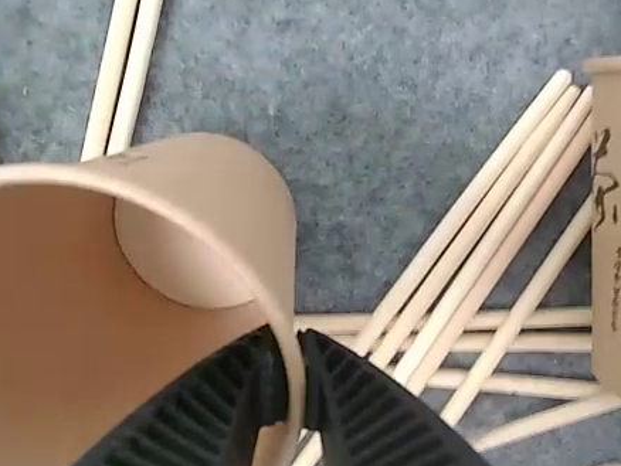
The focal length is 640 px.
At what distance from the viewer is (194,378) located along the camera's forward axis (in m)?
0.110

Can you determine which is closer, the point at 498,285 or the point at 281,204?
the point at 281,204

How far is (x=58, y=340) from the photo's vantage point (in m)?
0.161

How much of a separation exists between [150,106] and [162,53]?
0.052 ft

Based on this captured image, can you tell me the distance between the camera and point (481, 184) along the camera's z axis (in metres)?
0.192

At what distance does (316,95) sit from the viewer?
0.626 ft

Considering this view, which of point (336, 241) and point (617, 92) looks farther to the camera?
point (336, 241)

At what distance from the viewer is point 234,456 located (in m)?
0.101

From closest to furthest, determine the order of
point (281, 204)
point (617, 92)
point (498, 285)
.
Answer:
point (617, 92) < point (281, 204) < point (498, 285)

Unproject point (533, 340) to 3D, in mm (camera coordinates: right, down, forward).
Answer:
(71, 34, 200)

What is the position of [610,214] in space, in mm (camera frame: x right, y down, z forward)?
(75, -5, 156)

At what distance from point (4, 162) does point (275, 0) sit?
92mm

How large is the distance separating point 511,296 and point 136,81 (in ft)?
0.430

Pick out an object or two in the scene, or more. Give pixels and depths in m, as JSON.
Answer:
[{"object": "paper cup", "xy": [60, 327], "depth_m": 0.163}]

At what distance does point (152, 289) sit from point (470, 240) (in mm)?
98

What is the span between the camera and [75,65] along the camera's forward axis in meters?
0.189

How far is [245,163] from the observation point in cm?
16.7

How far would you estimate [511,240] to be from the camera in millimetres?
194
